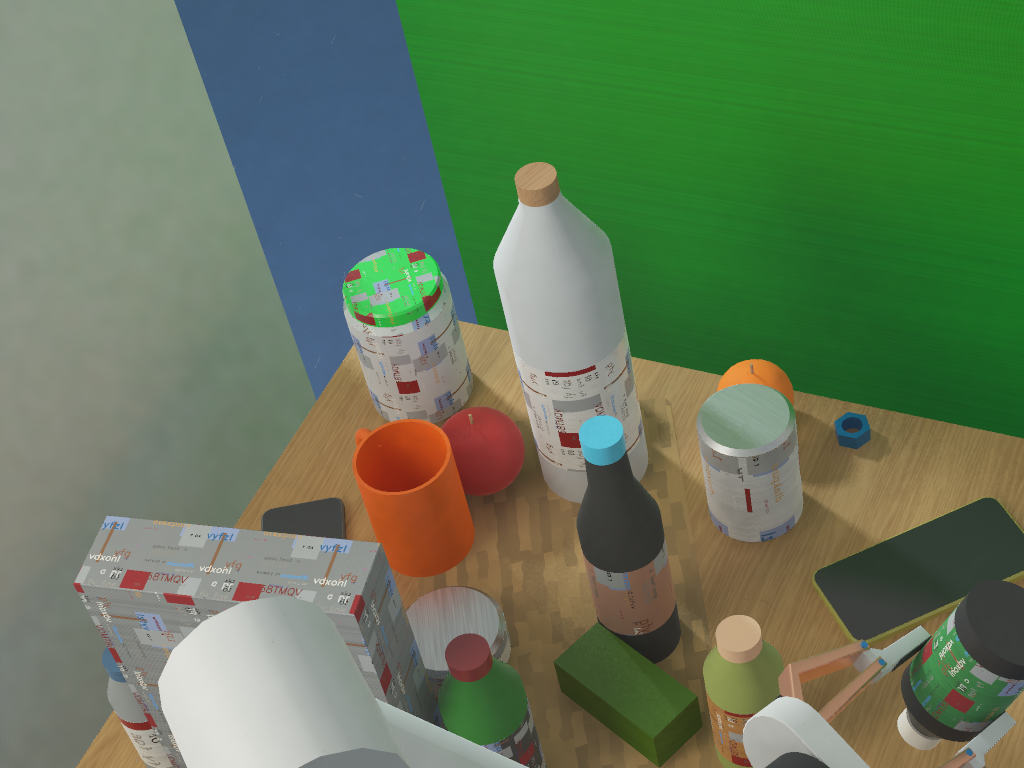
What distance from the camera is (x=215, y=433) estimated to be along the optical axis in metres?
1.770

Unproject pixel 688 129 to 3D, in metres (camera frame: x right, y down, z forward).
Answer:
(0.152, -0.219, 1.647)

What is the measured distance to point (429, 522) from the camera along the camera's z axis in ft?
4.834

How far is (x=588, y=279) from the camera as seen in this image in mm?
1376

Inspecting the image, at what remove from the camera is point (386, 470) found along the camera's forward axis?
5.004 feet

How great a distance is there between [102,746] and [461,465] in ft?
1.150

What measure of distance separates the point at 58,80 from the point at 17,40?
0.059m

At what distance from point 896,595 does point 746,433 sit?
164mm

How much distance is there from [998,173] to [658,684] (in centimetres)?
50.9

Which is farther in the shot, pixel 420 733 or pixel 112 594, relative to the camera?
pixel 112 594

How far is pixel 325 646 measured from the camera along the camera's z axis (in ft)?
3.082

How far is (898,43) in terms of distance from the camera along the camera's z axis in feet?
4.873

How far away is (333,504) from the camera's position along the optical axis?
5.173 feet

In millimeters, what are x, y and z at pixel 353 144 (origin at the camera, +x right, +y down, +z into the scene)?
(-264, -399, 3188)

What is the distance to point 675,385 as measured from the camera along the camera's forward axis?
63.59 inches

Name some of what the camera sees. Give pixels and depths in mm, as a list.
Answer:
- block (628,694): 1364 mm
- bottle (739,684): 1273 mm

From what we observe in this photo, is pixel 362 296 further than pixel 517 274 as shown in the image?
Yes

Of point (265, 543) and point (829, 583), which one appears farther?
point (829, 583)
